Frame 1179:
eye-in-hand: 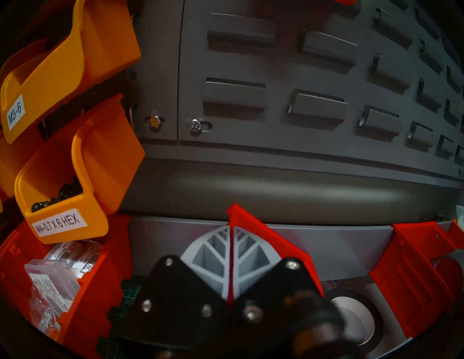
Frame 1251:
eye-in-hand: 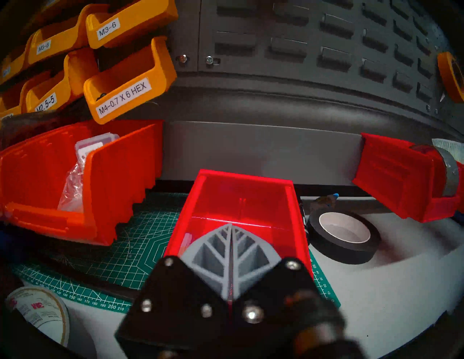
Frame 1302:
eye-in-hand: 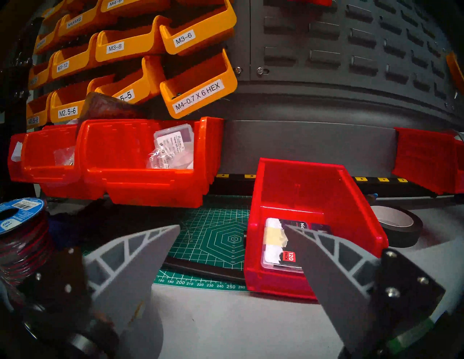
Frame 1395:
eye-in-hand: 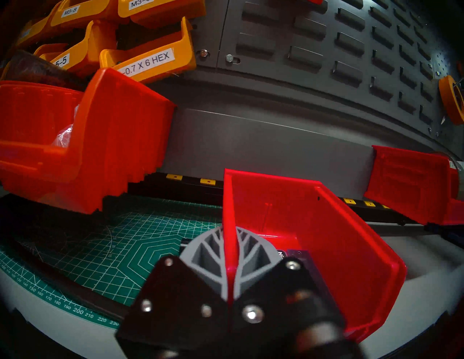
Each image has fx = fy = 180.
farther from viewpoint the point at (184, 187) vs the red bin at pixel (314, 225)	point at (184, 187)
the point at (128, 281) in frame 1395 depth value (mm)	136
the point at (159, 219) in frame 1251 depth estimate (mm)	285
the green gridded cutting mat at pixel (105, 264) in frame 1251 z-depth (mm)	188
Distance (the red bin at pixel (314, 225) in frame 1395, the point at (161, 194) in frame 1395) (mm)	263
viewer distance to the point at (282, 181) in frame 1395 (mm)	181
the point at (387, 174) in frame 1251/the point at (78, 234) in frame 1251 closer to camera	point at (78, 234) in frame 1251
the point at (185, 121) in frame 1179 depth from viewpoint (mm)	147
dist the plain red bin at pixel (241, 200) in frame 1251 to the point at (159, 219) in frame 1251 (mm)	155
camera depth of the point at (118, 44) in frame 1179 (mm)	83
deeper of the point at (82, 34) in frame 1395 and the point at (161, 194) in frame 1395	point at (161, 194) in frame 1395
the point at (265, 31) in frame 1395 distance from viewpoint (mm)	208
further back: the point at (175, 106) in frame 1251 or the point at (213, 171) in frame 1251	point at (175, 106) in frame 1251
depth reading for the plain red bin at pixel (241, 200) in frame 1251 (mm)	211
